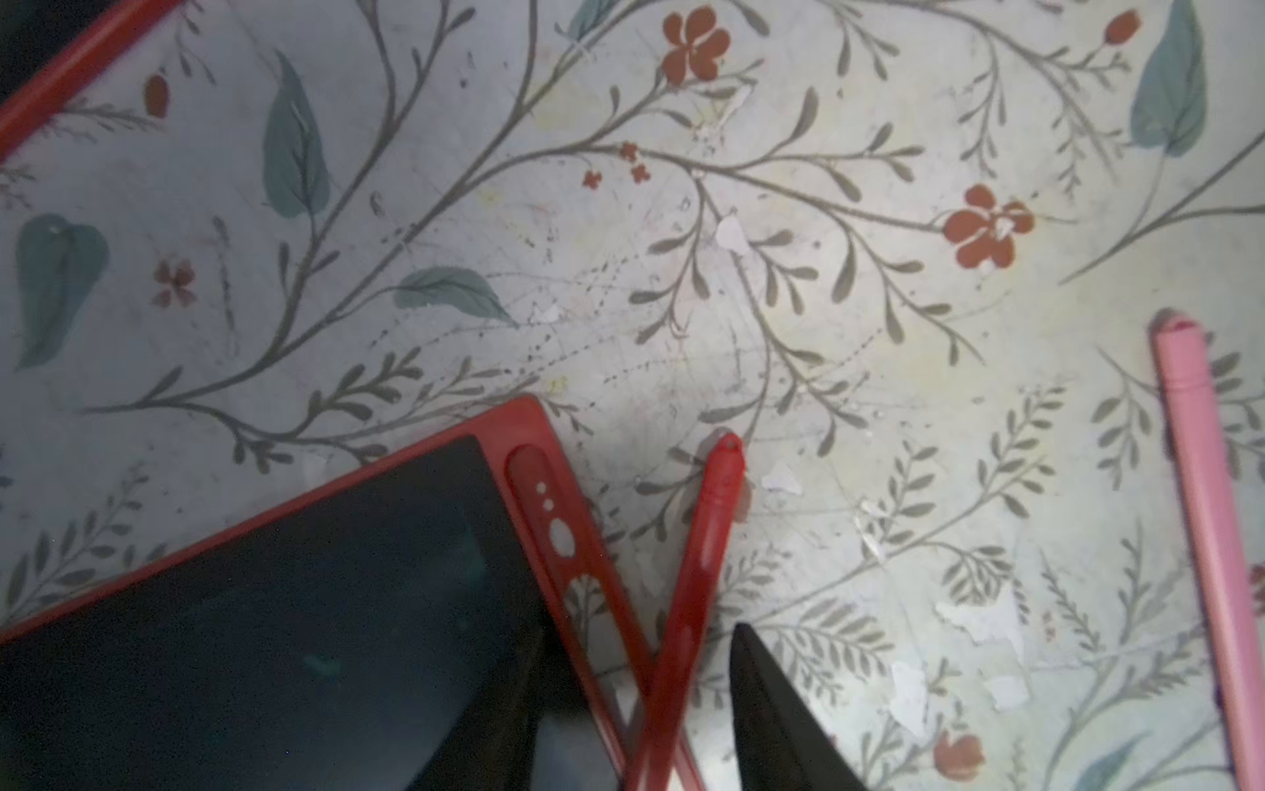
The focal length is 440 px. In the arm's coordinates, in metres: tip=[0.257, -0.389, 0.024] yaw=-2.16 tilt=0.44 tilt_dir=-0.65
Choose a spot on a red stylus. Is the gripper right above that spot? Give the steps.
Red stylus: at (712, 521)
Going straight down, the gripper lands at: (631, 628)
Gap right in the picture ~ 0.019 m
Gap up in the picture ~ 0.024 m
Picture right, in the arm's axes = (cos(yaw), sin(yaw)) = (cos(-2.16), sin(-2.16)) = (-0.556, -0.831)
Picture up, in the arm's axes = (-sin(yaw), cos(yaw)) = (0.831, -0.556)
Move = gap right * picture right + gap up * picture up = 0.019 * (-0.556, -0.831) + 0.024 * (0.831, -0.556) = (0.009, -0.029) m
New position = tip + move = (0.257, -0.389) + (0.009, -0.029) = (0.266, -0.418) m
Length of the move = sqrt(0.009**2 + (-0.029)**2) = 0.030 m
Lined up (within 0.02 m)? 0.030 >= 0.02, so no
